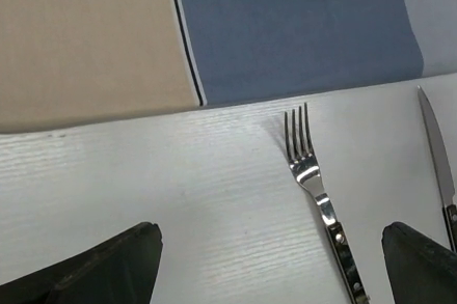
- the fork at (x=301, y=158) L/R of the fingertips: right
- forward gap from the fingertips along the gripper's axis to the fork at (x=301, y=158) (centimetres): 13.7
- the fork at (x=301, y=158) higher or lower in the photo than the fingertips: higher
